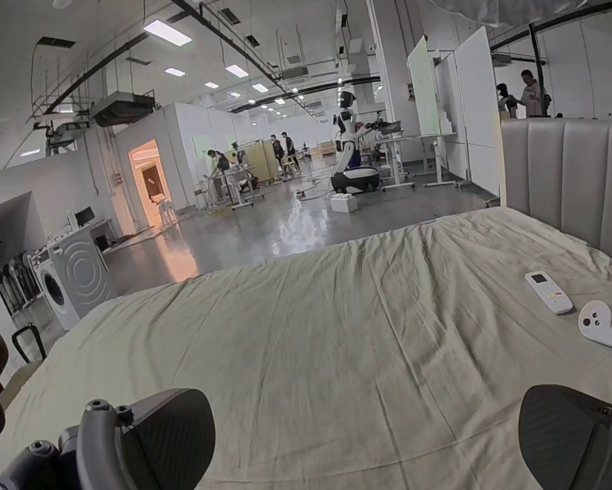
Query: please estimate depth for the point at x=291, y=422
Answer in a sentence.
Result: It's about 35.6 cm away.
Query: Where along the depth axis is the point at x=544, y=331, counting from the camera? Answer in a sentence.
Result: I'd say 32.7 cm.
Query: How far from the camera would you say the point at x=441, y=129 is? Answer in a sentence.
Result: I'd estimate 312.9 cm.
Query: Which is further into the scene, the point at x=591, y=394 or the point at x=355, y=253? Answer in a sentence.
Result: The point at x=355, y=253 is deeper.
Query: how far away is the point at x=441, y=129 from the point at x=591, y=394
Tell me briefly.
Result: Just about 369.3 cm.
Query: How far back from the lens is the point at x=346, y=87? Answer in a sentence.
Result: The point at x=346, y=87 sits about 621.7 cm away.
